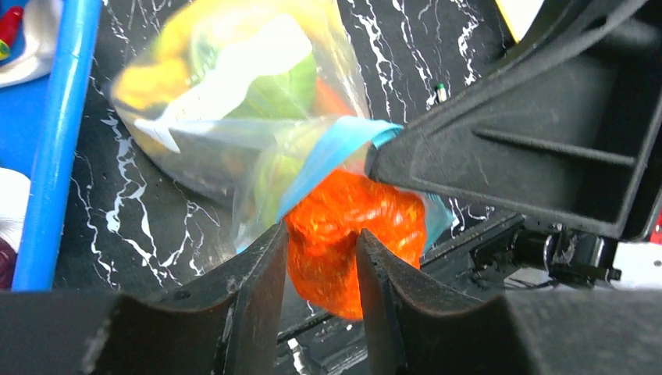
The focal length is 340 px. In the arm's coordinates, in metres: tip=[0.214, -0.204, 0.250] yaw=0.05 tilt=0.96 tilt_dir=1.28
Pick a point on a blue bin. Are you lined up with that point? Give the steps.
Blue bin: pixel (42, 160)
Spot straight below the gripper: (320, 233)
Gap right in the picture ≈ -0.130 m
Gap up in the picture ≈ 0.038 m
Picture right, in the arm's axes = (cos(yaw), sin(yaw)) = (cos(0.05), sin(0.05)) = (0.999, 0.050)
Picture up, in the arm's axes = (-sin(yaw), cos(yaw)) = (-0.050, 0.999)
Move = gap right · picture right + gap up · picture up = -0.130 · (0.999, 0.050) + 0.038 · (-0.050, 0.999) = (-0.132, 0.031) m
Target = tip + move = (0.214, -0.204) + (-0.132, 0.031) = (0.082, -0.173) m
Length of the move = √((-0.132)² + 0.031²) = 0.136 m
Lined up (within 0.02 m)? 0.136 ≥ 0.02, so no
